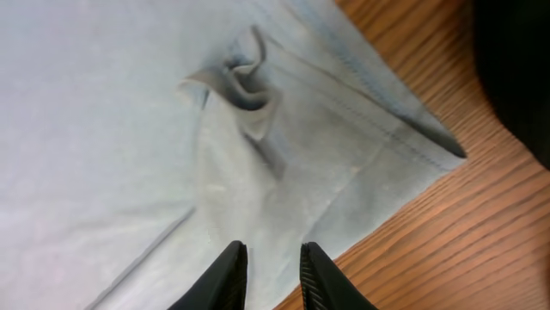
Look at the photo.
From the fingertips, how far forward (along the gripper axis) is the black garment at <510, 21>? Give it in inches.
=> The black garment at <510, 21> lies ahead of the gripper tips, along the gripper axis, by 2.3 in.
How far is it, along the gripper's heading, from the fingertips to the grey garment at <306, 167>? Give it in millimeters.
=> Depth-wise, along the approach, the grey garment at <306, 167> lies in front of the fingers by 75 mm.
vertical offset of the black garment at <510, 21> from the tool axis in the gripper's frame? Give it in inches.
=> The TCP, moving up or down in the gripper's own frame to center on the black garment at <510, 21>, needs to go 2.9 in up.
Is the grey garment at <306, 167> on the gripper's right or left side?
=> Relative to my fingers, the grey garment at <306, 167> is on my right.
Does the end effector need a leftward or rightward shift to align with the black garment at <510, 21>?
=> To line up with the black garment at <510, 21>, the gripper must shift right.
